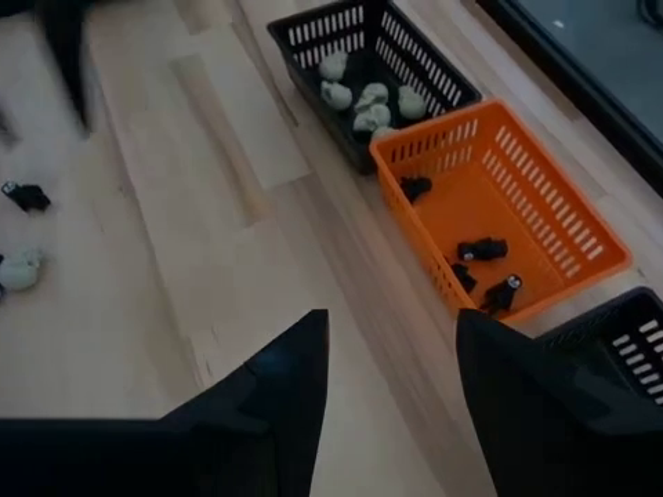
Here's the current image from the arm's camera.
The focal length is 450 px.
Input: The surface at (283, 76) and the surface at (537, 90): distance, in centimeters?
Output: About 24 centimeters.
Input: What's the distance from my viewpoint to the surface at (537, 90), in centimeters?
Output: About 42 centimeters.
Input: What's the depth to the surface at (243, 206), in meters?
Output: About 0.36 meters.
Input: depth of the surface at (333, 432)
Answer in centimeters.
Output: About 28 centimeters.
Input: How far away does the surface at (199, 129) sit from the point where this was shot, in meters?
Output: About 0.39 meters.
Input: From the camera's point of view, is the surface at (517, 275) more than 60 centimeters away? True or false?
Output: False.
